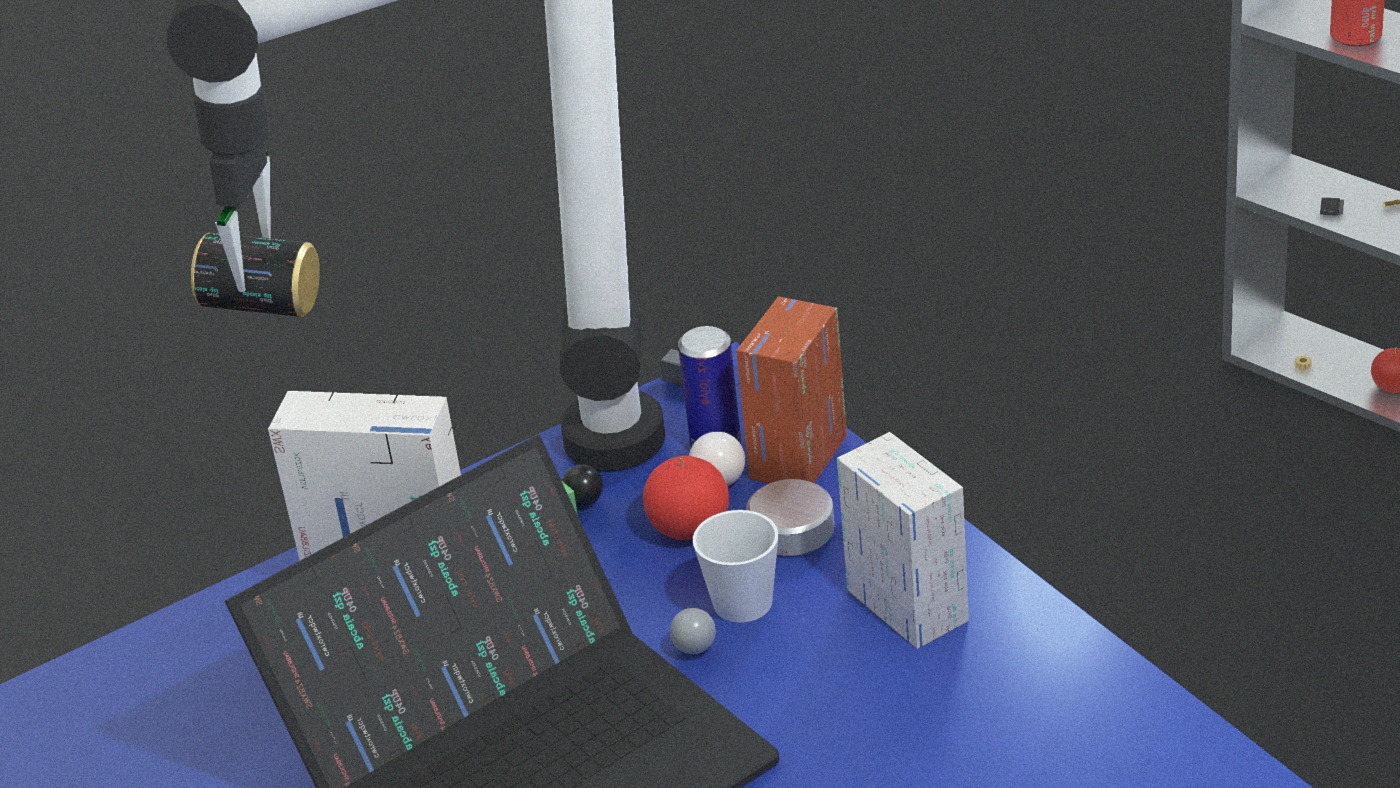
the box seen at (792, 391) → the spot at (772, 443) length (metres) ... 0.08
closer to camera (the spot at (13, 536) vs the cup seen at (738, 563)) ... cup seen at (738, 563)
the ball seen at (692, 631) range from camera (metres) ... 2.40
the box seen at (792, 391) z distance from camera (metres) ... 2.54
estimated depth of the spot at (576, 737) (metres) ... 2.34
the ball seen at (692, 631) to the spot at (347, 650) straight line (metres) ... 0.32
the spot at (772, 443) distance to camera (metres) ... 2.59
